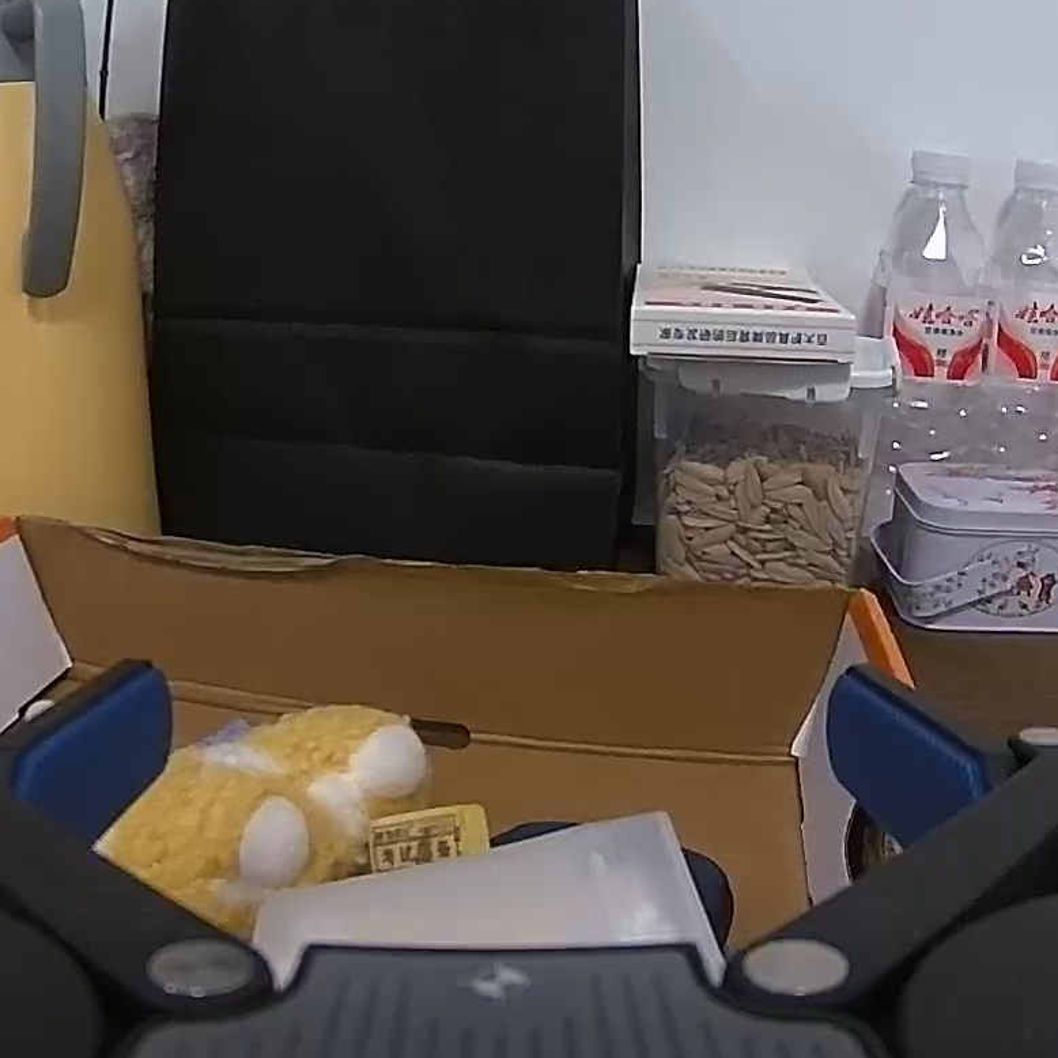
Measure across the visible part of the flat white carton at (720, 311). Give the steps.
Real size ≈ 9.6 cm
Endpoints: (631, 308), (855, 318)
Size in the image = √((855 − 631)² + (318 − 308)²) = 224 px
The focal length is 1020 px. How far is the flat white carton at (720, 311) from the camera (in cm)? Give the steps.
Distance = focal length × real size / size in the image = 1020 × 9.6 / 224 = 43.7 cm
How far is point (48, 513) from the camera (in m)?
0.409
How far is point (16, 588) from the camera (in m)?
0.367
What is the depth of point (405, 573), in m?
0.345
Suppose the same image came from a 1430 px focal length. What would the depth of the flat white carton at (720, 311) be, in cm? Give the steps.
Distance = focal length × real size / size in the image = 1430 × 9.6 / 224 = 61.3 cm
